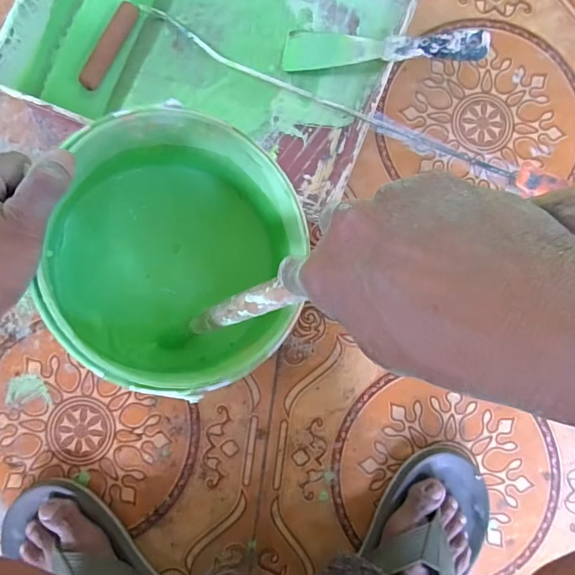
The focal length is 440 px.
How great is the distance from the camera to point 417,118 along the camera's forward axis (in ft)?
1.682

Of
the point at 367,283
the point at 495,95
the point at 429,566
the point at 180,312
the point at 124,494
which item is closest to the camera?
the point at 367,283

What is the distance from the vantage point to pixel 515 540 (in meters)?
0.479

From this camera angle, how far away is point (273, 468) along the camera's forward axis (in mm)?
479

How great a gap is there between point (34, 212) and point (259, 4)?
1.284ft

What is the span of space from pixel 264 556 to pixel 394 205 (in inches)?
17.87

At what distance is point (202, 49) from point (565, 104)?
42.9 centimetres

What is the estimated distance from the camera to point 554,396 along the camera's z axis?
0.125m

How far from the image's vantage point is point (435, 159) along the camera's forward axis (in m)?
0.510

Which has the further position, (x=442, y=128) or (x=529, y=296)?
(x=442, y=128)

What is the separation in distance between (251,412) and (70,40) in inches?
18.14

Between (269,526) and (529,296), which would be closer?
(529,296)

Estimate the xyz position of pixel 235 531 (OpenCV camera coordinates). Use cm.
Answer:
(-5.6, 26.4, 47.4)

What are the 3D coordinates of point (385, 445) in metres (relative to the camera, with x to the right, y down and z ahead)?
(0.109, 0.175, 0.484)

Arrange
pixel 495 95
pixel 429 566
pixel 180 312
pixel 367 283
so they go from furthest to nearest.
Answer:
pixel 495 95 > pixel 429 566 > pixel 180 312 > pixel 367 283

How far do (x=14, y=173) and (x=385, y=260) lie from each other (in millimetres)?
221

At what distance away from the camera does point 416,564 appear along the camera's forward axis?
42.3cm

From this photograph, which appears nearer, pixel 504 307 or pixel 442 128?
pixel 504 307

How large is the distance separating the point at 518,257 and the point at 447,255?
20 millimetres

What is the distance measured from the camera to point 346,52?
0.465 meters

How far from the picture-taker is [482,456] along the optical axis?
1.587 feet

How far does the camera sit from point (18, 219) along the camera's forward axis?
0.754ft

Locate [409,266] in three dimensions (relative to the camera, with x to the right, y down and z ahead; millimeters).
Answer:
(41, -7, 147)
